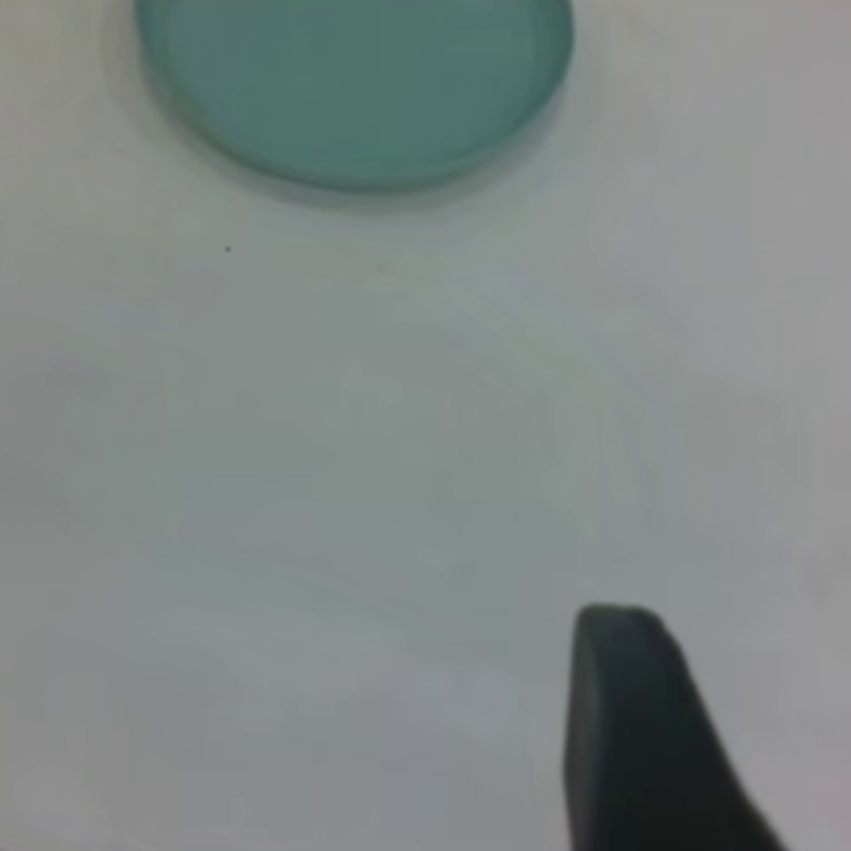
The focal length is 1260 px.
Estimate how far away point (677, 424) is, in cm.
50.7
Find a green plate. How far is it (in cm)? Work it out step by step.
Pixel: (349, 30)
Endpoints: (140, 32), (571, 32)
Apparent size = 571 - 140 = 431 px
Physical size ~ 20.2 cm
Distance = focal length * physical size / apparent size = 1260 * 20.2 / 431 = 59.1 cm
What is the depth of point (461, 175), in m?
0.565
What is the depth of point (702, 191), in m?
0.568
